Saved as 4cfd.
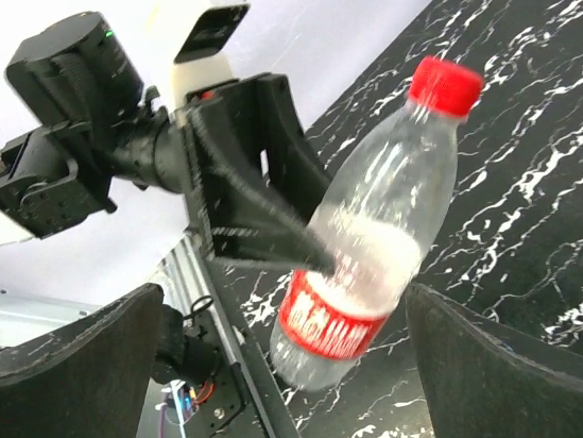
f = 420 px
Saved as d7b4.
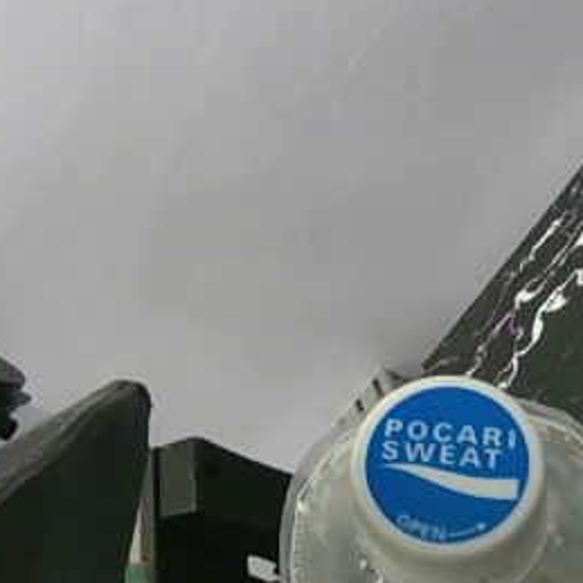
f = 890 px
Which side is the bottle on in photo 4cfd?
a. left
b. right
b

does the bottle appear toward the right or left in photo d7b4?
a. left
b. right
b

